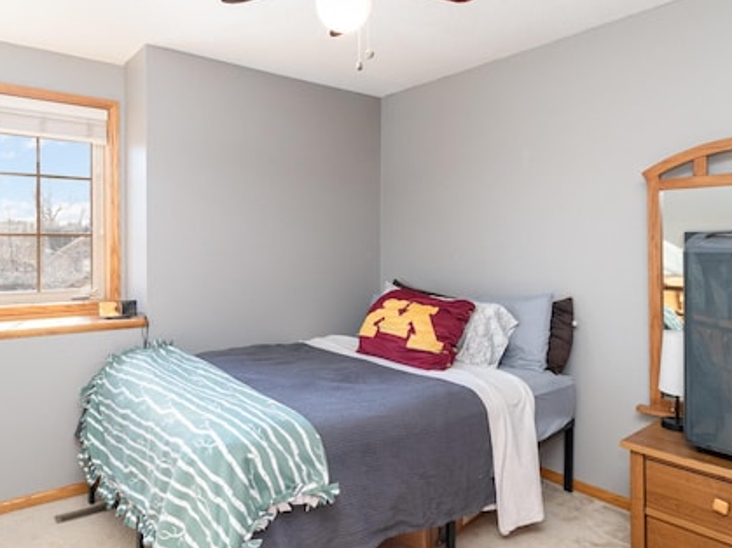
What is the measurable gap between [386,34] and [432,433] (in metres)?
2.03

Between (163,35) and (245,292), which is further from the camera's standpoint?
(245,292)

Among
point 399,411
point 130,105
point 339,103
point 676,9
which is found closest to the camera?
point 399,411

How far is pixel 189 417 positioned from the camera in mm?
1855

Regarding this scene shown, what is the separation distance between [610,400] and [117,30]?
322cm

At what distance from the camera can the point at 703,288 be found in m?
2.30

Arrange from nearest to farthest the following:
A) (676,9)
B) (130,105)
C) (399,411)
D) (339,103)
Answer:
(399,411) → (676,9) → (130,105) → (339,103)

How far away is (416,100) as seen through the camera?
3898 mm

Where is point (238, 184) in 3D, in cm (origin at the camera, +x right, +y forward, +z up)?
(-81, 336, 57)

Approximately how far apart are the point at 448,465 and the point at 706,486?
94cm

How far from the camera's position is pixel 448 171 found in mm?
3721

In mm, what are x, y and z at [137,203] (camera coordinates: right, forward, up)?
(-1348, 3076, 416)

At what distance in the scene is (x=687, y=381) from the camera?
2332 mm

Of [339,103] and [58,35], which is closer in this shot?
[58,35]

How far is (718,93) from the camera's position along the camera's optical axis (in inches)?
102

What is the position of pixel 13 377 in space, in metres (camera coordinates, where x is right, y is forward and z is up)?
(-1.80, 2.62, -0.53)

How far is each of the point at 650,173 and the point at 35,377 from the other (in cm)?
322

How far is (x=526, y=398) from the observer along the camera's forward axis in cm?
268

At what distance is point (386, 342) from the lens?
10.0 ft

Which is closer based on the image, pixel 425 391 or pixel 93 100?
pixel 425 391

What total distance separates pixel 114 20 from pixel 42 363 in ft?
5.91

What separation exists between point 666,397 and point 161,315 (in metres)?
2.64

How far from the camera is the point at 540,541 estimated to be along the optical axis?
259cm
